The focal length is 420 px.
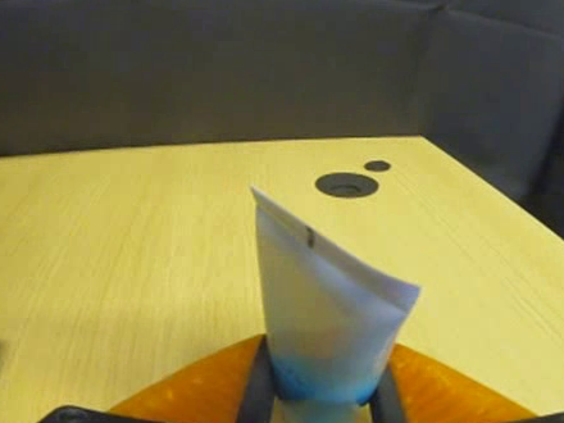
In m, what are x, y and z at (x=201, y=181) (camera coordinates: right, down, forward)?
(-0.072, -0.030, 0.360)

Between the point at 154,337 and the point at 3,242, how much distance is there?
17.0cm

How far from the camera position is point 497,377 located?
6.61 inches

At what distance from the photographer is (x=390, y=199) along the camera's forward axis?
1.114 ft

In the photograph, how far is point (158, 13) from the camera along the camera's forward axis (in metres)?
0.332

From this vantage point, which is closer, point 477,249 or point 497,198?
point 477,249

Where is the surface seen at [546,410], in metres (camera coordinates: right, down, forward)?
(0.122, 0.111, 0.142)

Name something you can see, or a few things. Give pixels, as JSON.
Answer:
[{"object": "tube", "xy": [326, 314]}]

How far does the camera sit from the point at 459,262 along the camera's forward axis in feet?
0.852

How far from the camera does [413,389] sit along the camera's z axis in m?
0.104

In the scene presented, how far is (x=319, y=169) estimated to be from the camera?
0.391 m

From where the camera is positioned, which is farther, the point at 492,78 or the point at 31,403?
the point at 492,78

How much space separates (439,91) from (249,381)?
45.7cm

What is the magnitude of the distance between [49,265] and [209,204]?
0.455ft

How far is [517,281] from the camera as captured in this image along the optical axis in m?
0.236

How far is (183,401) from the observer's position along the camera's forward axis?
0.097 m

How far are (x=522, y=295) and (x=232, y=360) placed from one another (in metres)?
0.194

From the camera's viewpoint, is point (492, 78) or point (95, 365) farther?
point (492, 78)
